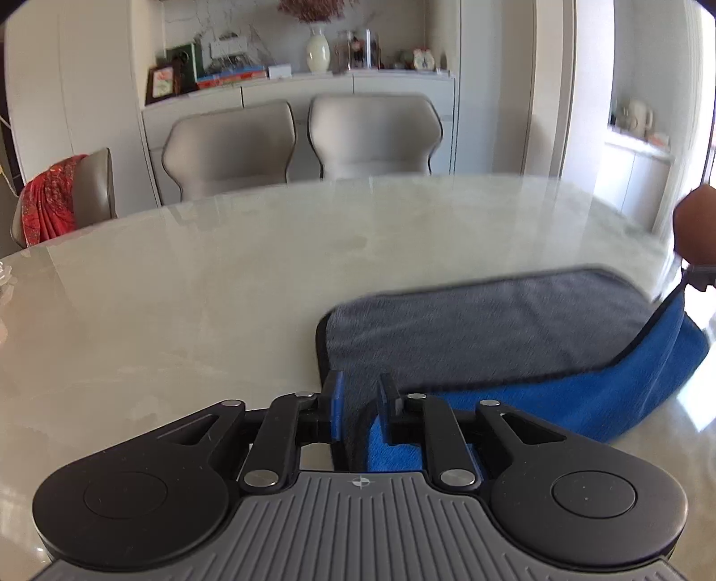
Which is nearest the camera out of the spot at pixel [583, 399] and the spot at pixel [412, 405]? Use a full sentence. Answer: Looking at the spot at pixel [583, 399] and the spot at pixel [412, 405], the camera sits closer to the spot at pixel [412, 405].
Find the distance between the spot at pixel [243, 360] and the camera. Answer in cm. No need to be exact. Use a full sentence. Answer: The distance between the lens and the spot at pixel [243, 360] is 24 cm.
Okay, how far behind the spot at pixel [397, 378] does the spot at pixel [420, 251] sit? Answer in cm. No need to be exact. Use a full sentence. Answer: Depth-wise, the spot at pixel [420, 251] exceeds the spot at pixel [397, 378] by 14 cm.
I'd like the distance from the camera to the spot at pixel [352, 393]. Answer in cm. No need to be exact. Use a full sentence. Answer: Looking through the camera, the spot at pixel [352, 393] is about 21 cm away.
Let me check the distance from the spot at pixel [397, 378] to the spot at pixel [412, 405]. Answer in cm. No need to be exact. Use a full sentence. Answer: The spot at pixel [412, 405] lies at a distance from the spot at pixel [397, 378] of about 12 cm.
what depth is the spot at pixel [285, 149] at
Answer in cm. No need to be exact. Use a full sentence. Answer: The spot at pixel [285, 149] is at a depth of 91 cm.
